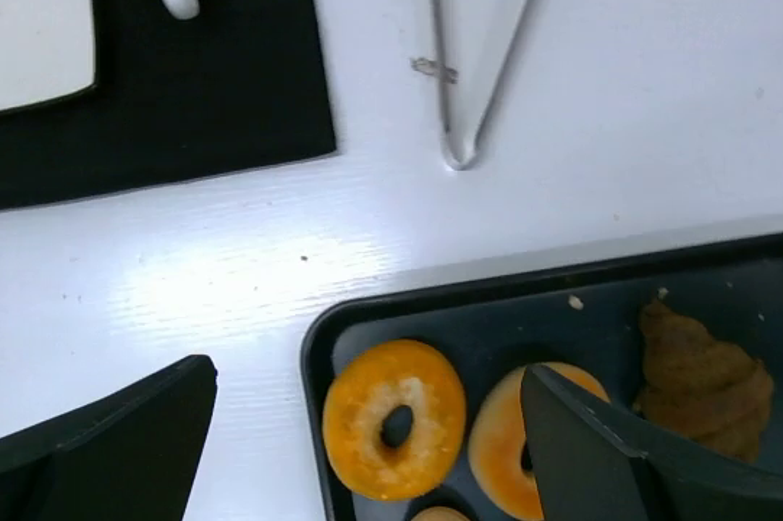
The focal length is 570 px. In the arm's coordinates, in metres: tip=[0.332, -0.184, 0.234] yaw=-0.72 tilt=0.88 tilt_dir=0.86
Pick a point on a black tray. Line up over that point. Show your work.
Black tray: at (772, 295)
Going straight down, the gripper lands at: (385, 334)
Error right in the image: about 0.245 m
Error up in the image: about 0.025 m
Image right, in the arm's axes = (cos(yaw), sin(yaw)) = (cos(-0.72), sin(-0.72)) = (0.752, -0.659)
Image up, in the arm's axes = (-sin(yaw), cos(yaw)) = (0.659, 0.752)
Move = error right * image right + error up * image up = 0.245 * (0.752, -0.659) + 0.025 * (0.659, 0.752) = (0.201, -0.143) m
Target = tip + move = (0.332, -0.184) + (0.201, -0.143) = (0.533, -0.327) m
Distance to move = sqrt(0.201^2 + (-0.143)^2) = 0.247 m
Lined up before moving (within 0.02 m)? 0.247 >= 0.02, so no
